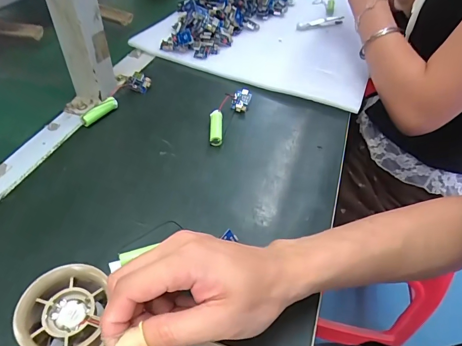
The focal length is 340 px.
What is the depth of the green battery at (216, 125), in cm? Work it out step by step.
Endpoints: (216, 109), (216, 146)
Physical size ≈ 4.5 cm
Apparent size = 146 - 109 = 37 px
Depth = focal length × physical size / apparent size = 340 × 4.5 / 37 = 41.4 cm
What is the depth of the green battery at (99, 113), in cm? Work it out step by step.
Endpoints: (82, 121), (116, 100)
Physical size ≈ 4.8 cm
Apparent size = √((116 - 82)² + (121 - 100)²) = 40 px
Depth = focal length × physical size / apparent size = 340 × 4.8 / 40 = 40.8 cm
